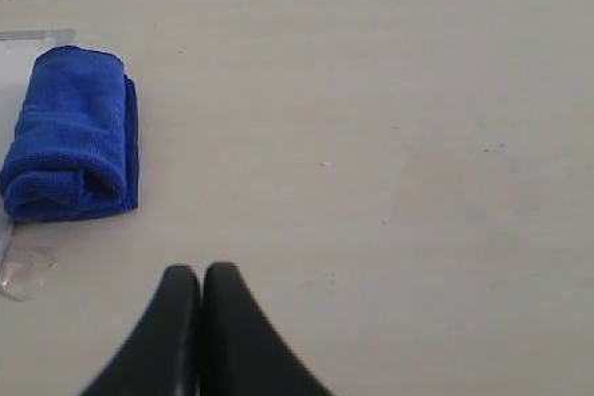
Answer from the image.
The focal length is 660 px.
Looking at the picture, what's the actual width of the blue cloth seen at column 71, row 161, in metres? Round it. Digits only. 0.08
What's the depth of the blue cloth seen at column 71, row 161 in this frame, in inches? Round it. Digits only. 15
